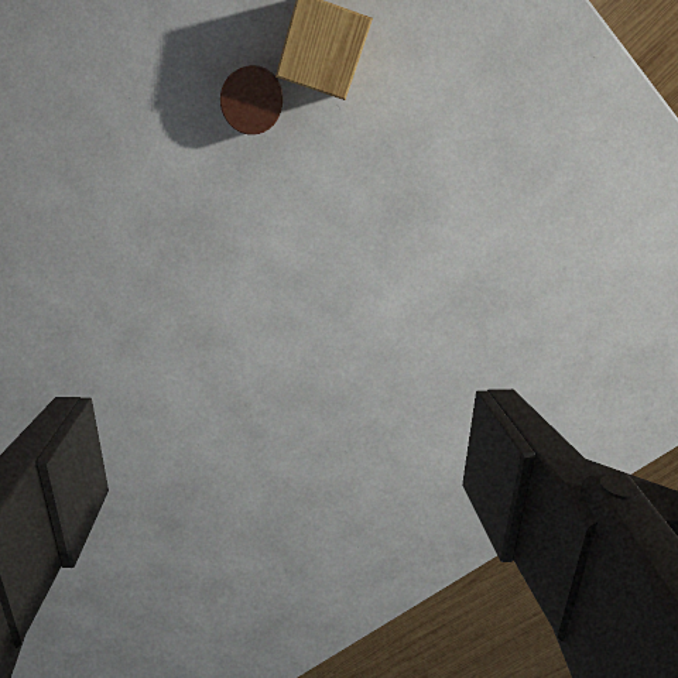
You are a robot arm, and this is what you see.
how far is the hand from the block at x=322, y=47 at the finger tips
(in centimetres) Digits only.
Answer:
25.4
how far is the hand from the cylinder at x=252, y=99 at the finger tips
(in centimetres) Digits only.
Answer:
26.8
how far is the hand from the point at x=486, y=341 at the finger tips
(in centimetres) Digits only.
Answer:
35.4
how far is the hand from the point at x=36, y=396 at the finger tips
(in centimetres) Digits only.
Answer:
41.0
